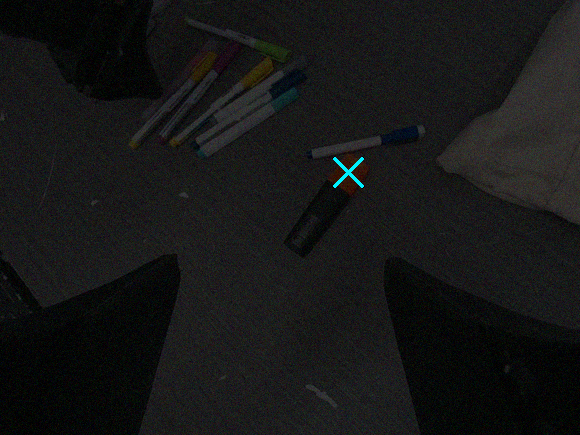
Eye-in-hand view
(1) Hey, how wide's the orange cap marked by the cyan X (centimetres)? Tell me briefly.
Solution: roughly 2.6 centimetres
